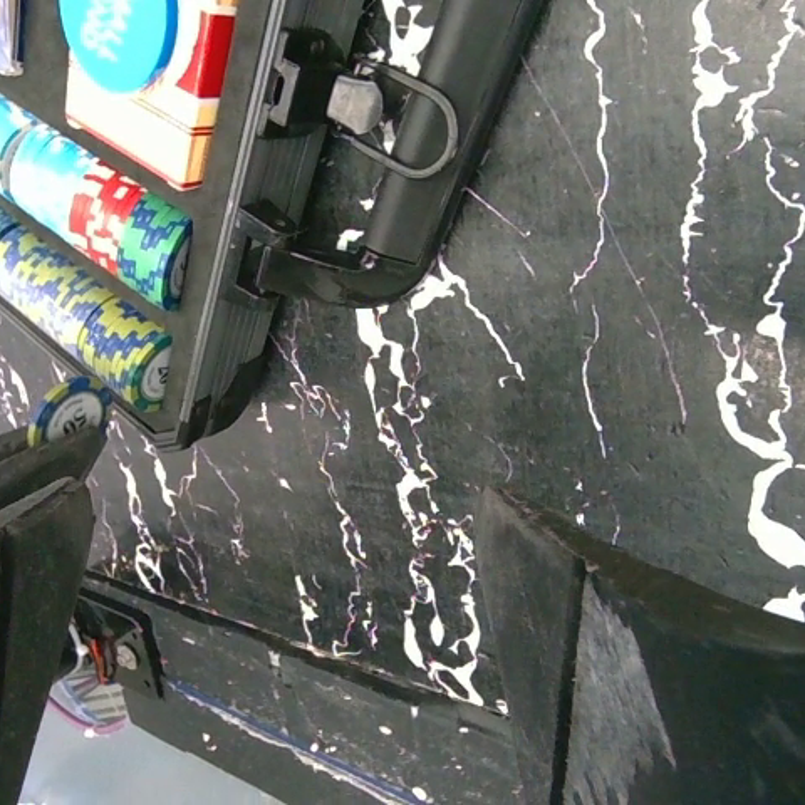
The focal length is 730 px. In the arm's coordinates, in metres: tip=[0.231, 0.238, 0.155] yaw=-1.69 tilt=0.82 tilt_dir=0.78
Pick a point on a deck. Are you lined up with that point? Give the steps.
Deck: pixel (165, 126)
Where the gripper would land, going straight down: (550, 336)
Offset right in the image ≈ -0.117 m
Offset up in the image ≈ 0.068 m
Image right, in the arm's axes = (cos(yaw), sin(yaw)) = (cos(-1.69), sin(-1.69)) = (-0.119, -0.993)
Image up, in the arm's axes = (-sin(yaw), cos(yaw)) = (0.993, -0.119)
Move = offset right × image right + offset up × image up = -0.117 × (-0.119, -0.993) + 0.068 × (0.993, -0.119) = (0.081, 0.108) m
Target = tip + move = (0.231, 0.238) + (0.081, 0.108) = (0.312, 0.346) m
Length of the move = √(0.081² + 0.108²) = 0.135 m
Lined up (within 0.02 m)? 0.135 ≥ 0.02, so no
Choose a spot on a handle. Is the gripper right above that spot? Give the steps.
Handle: pixel (426, 186)
Where the gripper would land, going straight down: (550, 336)
Offset right in the image ≈ -0.039 m
Offset up in the image ≈ 0.049 m
Image right, in the arm's axes = (cos(yaw), sin(yaw)) = (cos(-1.69), sin(-1.69)) = (-0.119, -0.993)
Image up, in the arm's axes = (-sin(yaw), cos(yaw)) = (0.993, -0.119)
Move = offset right × image right + offset up × image up = -0.039 × (-0.119, -0.993) + 0.049 × (0.993, -0.119) = (0.053, 0.033) m
Target = tip + move = (0.231, 0.238) + (0.053, 0.033) = (0.284, 0.271) m
Length of the move = √(0.053² + 0.033²) = 0.062 m
Lined up (within 0.02 m)? 0.062 ≥ 0.02, so no
